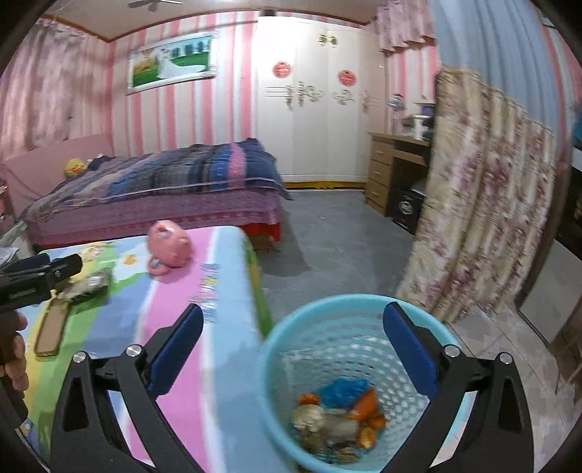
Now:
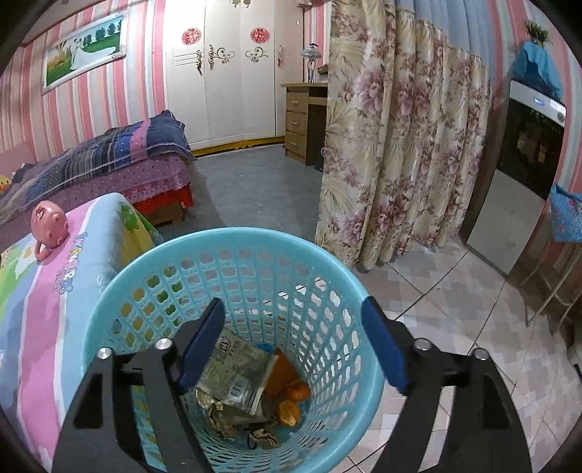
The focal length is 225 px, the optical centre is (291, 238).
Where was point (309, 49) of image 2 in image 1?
[395, 99]
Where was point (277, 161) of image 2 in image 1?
[357, 208]
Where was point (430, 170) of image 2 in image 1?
[500, 243]
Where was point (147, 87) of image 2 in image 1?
[235, 112]
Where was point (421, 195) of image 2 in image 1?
[489, 265]
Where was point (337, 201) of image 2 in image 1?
[424, 267]
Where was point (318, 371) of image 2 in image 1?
[402, 406]
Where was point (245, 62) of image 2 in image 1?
[332, 103]
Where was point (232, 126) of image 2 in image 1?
[316, 165]
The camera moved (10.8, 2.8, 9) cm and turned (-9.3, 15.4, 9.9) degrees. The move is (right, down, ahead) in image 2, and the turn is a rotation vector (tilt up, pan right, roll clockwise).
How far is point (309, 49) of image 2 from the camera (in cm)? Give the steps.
In image 1: (395, 99)
Lens distortion: too large to triangulate
Depth by eye ≈ 146.2 cm
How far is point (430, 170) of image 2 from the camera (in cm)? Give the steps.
In image 1: (500, 243)
Lens distortion: too large to triangulate
Depth by eye ≈ 64.4 cm
